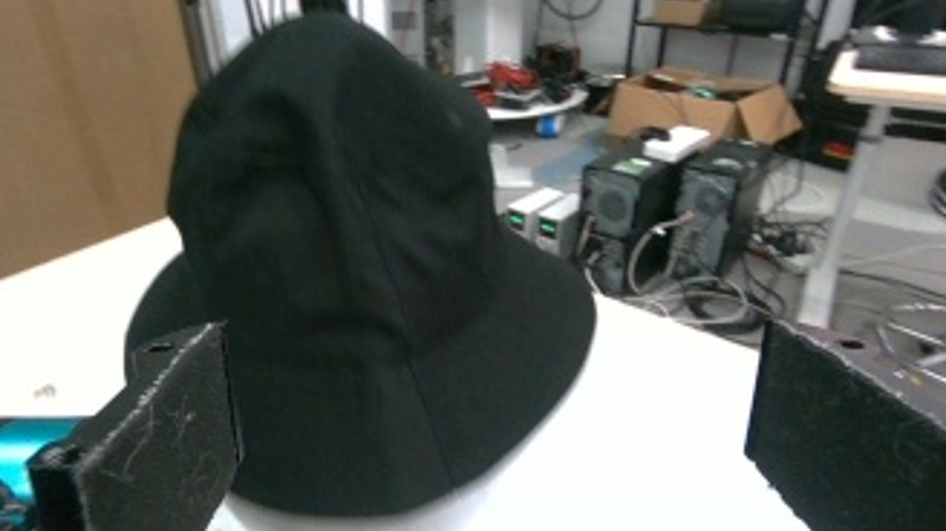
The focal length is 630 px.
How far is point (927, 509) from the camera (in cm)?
6.7
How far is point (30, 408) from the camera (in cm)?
45.5
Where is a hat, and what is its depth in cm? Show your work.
Location: (408, 318)
Endpoints: (202, 88), (483, 469)
Size in the image = √((483 - 202)² + (469 - 88)²) = 473 px
Physical size ≈ 21.2 cm
Depth = focal length × physical size / size in the image = 630 × 21.2 / 473 = 28.2 cm
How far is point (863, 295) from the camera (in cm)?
169.6
